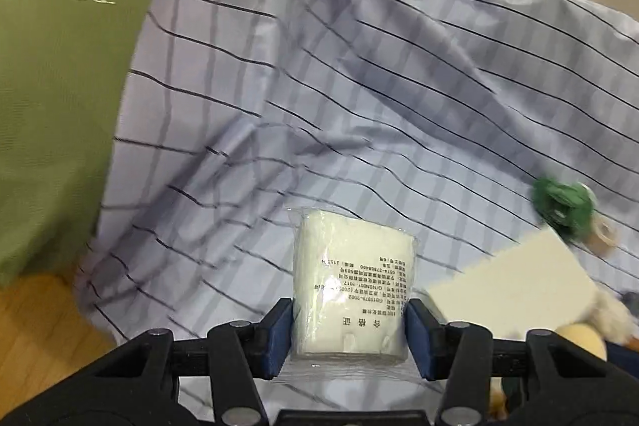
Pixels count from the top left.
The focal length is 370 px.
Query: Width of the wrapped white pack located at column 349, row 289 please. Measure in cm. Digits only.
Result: 4.6
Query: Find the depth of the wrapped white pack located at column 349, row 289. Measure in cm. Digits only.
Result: 13.7
